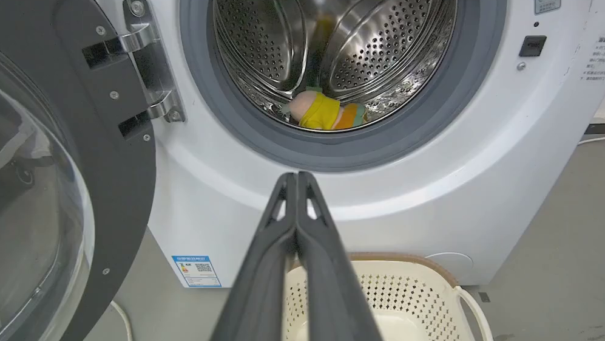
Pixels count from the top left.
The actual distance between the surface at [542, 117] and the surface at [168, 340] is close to 70.2 centimetres.
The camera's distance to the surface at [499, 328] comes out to 54.7 centimetres.
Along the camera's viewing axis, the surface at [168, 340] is 56.3 centimetres out.
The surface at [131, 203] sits 33.0 centimetres from the camera.
